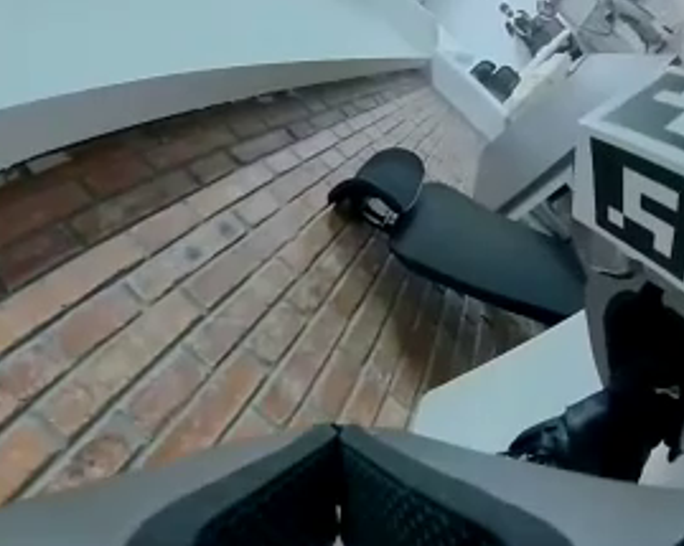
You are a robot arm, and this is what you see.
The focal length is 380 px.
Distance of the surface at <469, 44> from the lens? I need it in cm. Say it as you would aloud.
four hundred two centimetres
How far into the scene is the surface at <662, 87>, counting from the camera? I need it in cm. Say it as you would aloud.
thirteen centimetres
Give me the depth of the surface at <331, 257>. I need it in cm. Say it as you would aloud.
seventy-five centimetres
